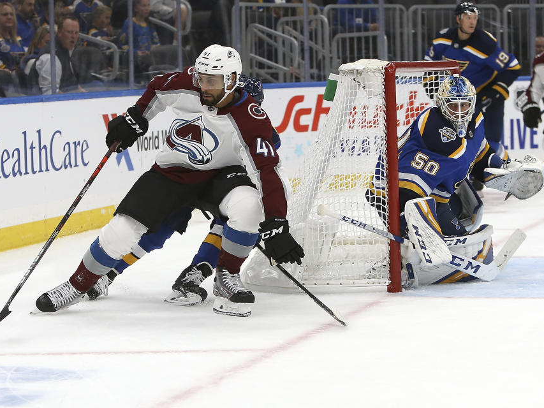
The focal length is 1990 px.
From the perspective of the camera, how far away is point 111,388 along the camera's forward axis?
5178mm

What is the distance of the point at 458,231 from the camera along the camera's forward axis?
26.4ft

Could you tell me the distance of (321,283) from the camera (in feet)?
25.6

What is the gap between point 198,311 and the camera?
716 cm

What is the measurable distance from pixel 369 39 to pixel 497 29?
5.78 feet

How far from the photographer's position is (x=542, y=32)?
17.9 metres

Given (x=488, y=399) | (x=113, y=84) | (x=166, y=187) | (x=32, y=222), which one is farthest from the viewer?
(x=113, y=84)

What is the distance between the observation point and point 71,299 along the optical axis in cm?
699

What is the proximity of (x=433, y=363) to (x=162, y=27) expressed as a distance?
27.5 feet

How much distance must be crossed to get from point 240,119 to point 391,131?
0.99 meters

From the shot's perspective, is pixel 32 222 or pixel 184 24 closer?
pixel 32 222

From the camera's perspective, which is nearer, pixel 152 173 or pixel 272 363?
pixel 272 363

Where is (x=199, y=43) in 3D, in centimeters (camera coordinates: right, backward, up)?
(-53, -1454, 117)

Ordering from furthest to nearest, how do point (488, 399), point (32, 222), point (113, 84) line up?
point (113, 84) > point (32, 222) > point (488, 399)

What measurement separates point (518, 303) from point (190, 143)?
1.34 meters

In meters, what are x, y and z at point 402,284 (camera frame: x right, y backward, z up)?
(0.52, -7.92, -0.32)

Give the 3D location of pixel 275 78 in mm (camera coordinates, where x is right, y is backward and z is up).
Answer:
(25, -15696, 989)

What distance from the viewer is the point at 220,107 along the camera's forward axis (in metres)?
6.93

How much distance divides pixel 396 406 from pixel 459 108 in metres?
3.06

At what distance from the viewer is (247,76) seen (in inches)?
304

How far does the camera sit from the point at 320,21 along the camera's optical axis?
53.2 feet

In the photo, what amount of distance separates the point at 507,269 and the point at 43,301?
2507 millimetres

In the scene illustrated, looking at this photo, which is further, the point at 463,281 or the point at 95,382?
the point at 463,281
